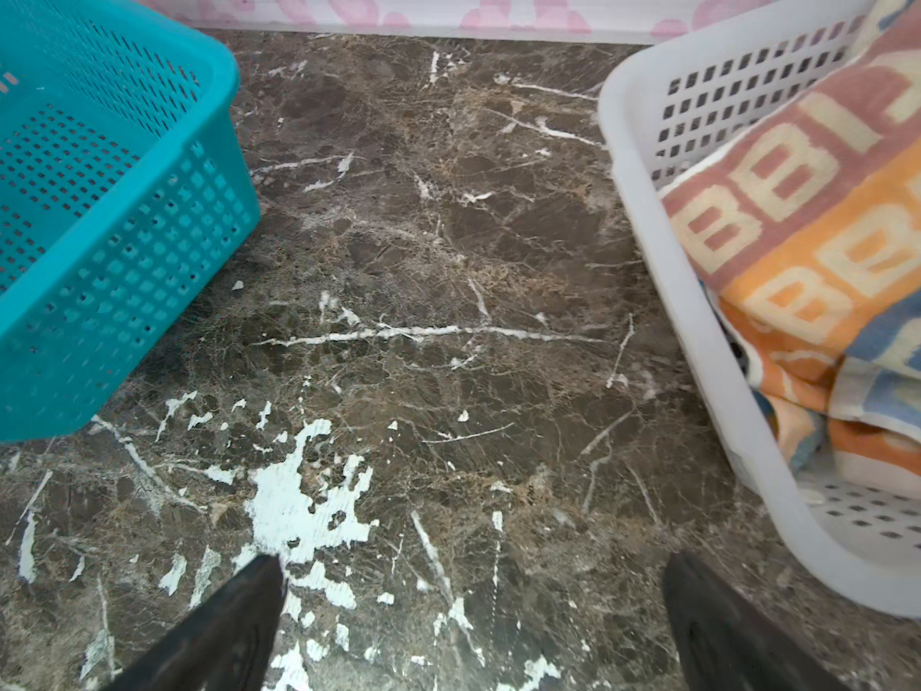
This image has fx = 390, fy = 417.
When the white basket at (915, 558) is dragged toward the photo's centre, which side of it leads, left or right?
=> Left
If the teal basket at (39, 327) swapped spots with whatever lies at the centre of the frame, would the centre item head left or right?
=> Left
